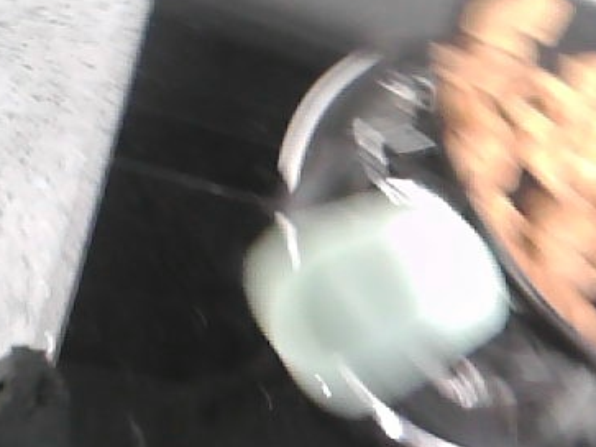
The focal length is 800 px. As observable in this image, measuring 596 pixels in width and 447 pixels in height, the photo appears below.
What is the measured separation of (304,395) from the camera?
259 mm

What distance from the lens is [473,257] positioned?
17.3 cm

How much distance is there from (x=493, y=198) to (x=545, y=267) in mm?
25

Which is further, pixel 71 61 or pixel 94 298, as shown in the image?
pixel 71 61

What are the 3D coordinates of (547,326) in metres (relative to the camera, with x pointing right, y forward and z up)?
(0.063, 0.200, -0.026)

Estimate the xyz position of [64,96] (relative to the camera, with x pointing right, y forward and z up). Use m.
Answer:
(-0.075, 0.272, 0.041)

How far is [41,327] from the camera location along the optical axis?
0.242 meters

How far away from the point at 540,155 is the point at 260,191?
0.317 ft

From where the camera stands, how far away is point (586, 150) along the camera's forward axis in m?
0.246

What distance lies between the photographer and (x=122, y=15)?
291 mm

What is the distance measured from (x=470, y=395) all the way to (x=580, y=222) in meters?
0.071

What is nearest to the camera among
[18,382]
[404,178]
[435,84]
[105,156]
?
[18,382]

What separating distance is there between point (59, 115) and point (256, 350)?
99 mm

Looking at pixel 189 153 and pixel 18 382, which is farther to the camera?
pixel 189 153

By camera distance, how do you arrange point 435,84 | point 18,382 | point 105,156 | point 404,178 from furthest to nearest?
point 105,156
point 435,84
point 404,178
point 18,382

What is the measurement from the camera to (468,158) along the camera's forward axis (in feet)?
0.756

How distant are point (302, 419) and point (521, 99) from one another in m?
0.122

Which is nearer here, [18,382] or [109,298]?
[18,382]

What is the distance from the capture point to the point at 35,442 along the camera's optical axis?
8.9 centimetres

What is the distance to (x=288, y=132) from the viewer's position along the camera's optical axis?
29.4 centimetres

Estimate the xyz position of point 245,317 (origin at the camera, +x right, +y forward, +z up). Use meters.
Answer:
(-0.017, 0.262, -0.031)

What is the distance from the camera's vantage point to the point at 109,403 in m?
0.238

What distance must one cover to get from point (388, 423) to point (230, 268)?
72 millimetres
